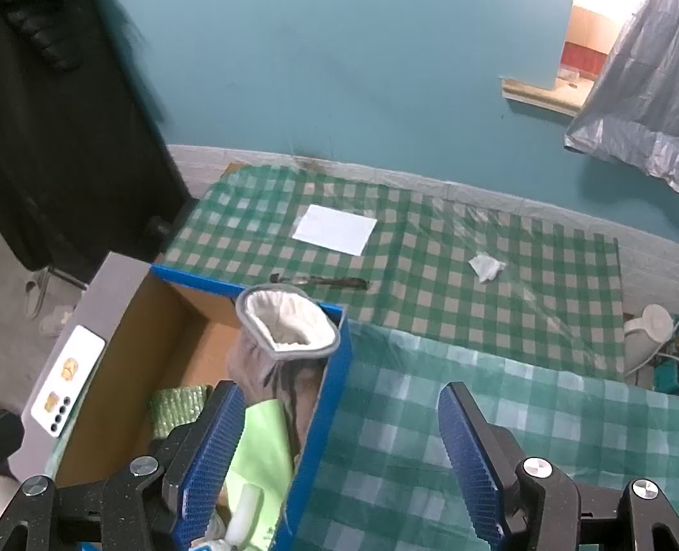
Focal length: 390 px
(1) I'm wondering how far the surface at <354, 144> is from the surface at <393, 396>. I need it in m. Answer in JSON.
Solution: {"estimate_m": 0.73}
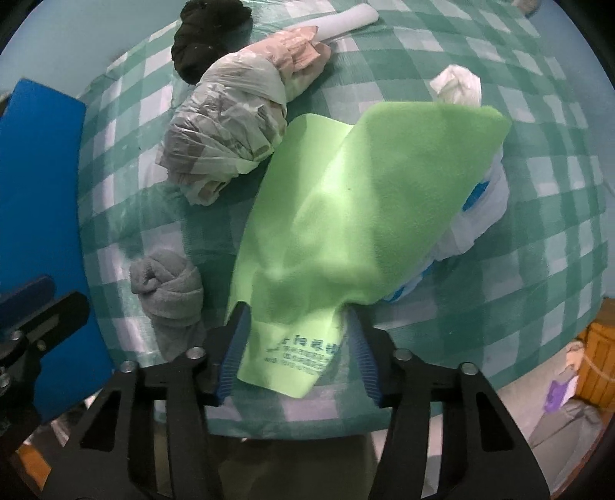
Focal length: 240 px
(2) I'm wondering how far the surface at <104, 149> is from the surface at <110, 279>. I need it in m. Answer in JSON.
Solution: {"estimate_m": 0.12}
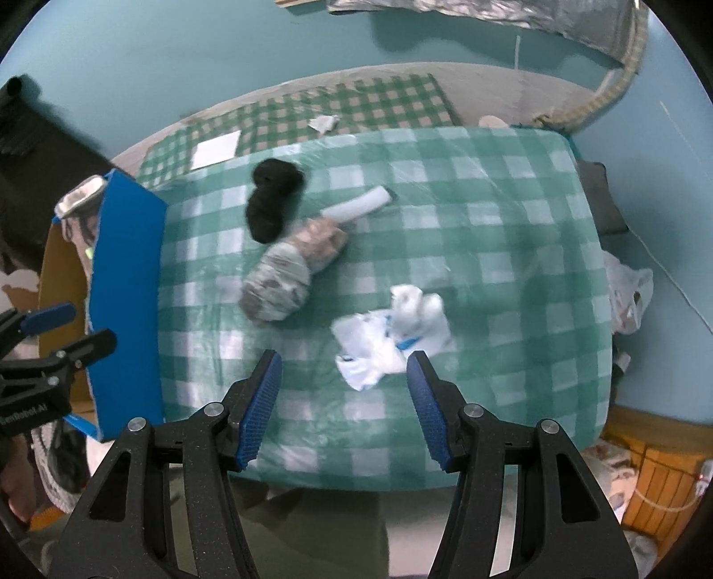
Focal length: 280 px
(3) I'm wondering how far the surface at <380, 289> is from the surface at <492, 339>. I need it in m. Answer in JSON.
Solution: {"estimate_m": 0.12}
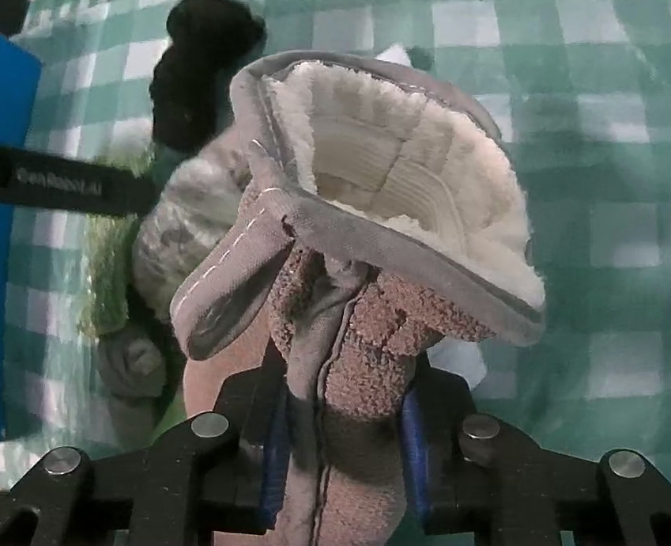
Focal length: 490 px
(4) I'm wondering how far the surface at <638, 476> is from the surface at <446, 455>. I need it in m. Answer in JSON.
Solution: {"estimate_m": 0.03}
